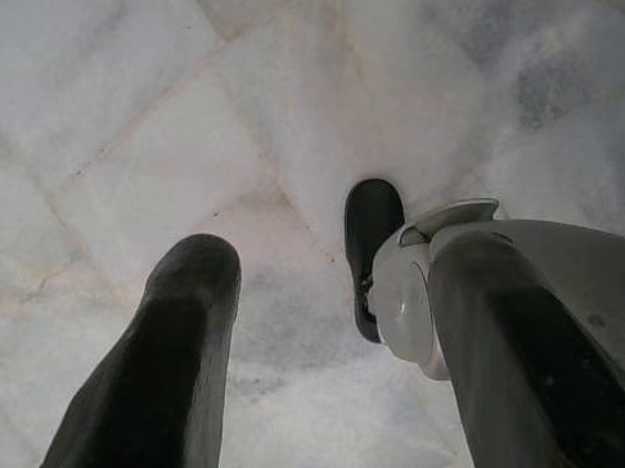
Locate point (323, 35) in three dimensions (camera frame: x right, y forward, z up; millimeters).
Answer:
(12, 575, 220)

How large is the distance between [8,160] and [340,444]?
52.5cm

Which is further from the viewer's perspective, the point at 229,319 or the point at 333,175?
the point at 333,175

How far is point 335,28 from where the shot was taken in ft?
1.884

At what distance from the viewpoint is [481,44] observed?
57.7 centimetres

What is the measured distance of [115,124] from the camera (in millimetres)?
588

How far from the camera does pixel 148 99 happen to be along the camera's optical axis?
585mm

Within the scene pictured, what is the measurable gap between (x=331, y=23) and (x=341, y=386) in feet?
1.377

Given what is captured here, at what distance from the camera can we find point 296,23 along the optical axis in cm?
57.3

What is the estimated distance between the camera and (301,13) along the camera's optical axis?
22.52 inches

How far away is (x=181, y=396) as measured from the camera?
0.199 ft

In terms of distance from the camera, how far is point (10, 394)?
0.630 metres

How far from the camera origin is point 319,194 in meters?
0.598

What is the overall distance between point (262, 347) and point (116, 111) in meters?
0.326

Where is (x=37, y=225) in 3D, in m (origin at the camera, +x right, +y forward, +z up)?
(-0.329, 0.605, 0.010)

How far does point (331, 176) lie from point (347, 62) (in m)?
0.128

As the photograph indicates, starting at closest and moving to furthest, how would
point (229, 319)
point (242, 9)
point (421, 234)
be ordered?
point (229, 319)
point (421, 234)
point (242, 9)

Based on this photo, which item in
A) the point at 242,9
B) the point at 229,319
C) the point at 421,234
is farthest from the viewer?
the point at 242,9

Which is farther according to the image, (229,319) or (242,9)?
(242,9)

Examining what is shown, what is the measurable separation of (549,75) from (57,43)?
553 millimetres

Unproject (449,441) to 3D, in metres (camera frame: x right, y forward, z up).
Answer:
(0.167, 0.630, -0.254)

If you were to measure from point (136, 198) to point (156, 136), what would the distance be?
0.248ft

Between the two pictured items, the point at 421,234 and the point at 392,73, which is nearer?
the point at 421,234
